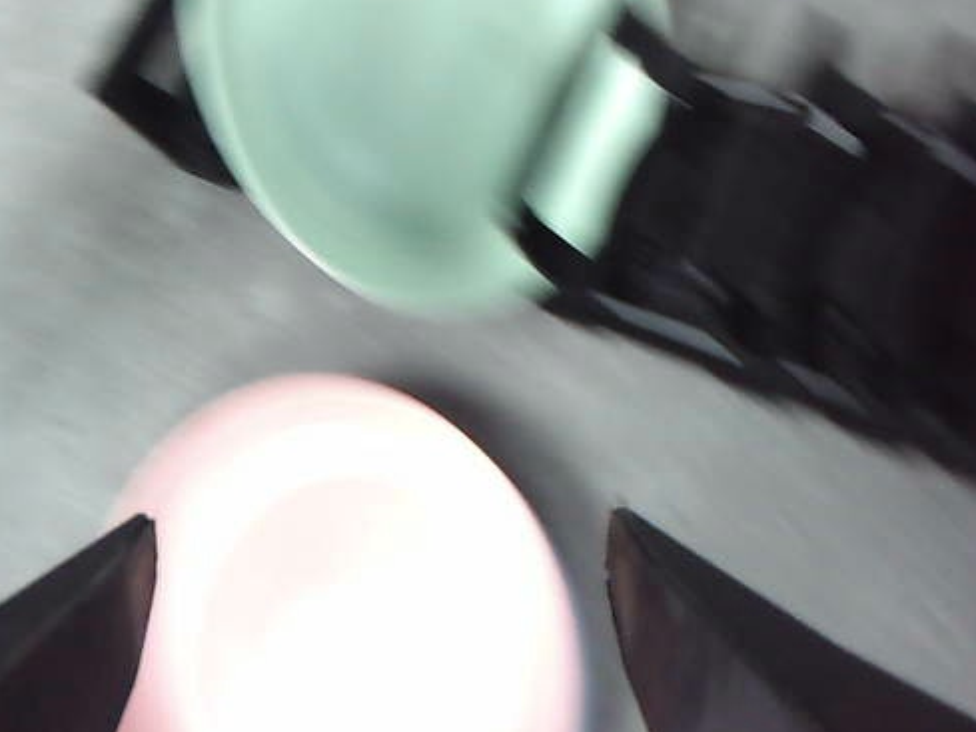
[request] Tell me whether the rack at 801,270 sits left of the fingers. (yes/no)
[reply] No.
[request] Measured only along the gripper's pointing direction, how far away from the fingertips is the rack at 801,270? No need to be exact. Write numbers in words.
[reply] Twenty centimetres.
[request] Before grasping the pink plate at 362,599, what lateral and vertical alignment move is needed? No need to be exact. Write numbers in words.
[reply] One centimetre to the left / seventeen centimetres down.
